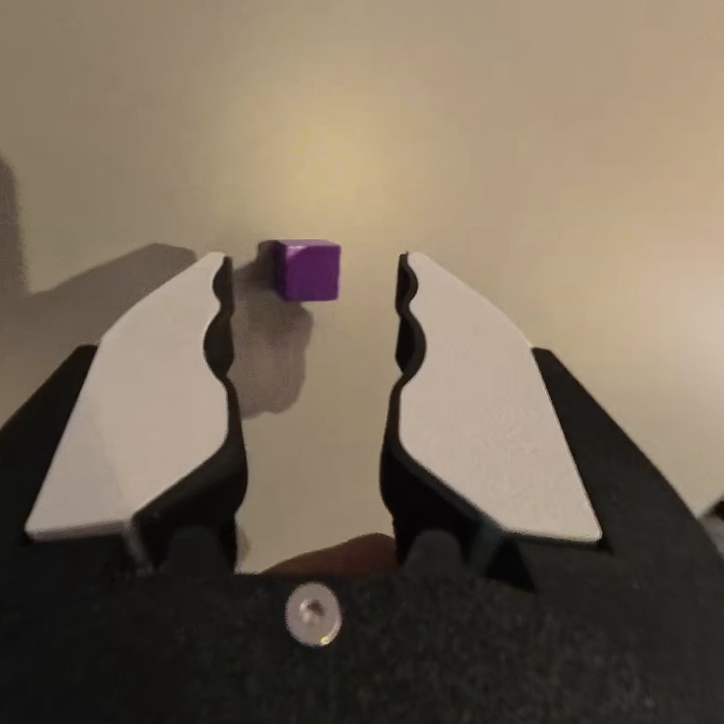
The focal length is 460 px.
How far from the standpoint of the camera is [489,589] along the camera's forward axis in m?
0.057

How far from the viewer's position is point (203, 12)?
13.3 cm

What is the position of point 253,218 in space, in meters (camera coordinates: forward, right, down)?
(0.164, -0.041, -0.054)

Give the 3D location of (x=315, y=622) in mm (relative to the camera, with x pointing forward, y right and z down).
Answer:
(56, -6, 28)

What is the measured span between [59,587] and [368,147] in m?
0.163

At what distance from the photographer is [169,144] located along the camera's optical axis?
14.4cm

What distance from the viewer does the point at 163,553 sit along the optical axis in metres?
0.068

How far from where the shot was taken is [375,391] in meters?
0.210

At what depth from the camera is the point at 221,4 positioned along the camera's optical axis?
0.441 feet

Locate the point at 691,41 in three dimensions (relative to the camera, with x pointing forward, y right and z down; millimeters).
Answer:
(207, 149, -148)

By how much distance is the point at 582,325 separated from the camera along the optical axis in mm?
241

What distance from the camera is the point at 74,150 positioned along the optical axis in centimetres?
13.4

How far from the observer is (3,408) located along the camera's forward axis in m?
0.155

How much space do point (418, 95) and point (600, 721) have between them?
0.182 m
